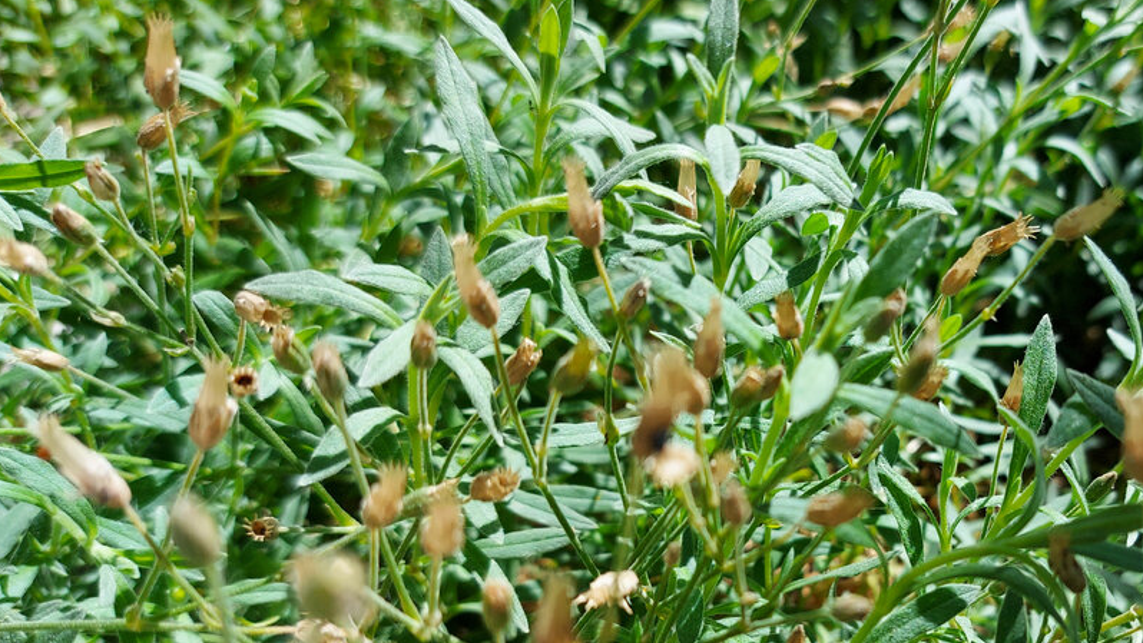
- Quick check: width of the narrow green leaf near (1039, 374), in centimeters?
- Looks like 0.5 cm.
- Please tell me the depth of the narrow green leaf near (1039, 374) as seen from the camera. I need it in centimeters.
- Estimated at 24.0 cm.
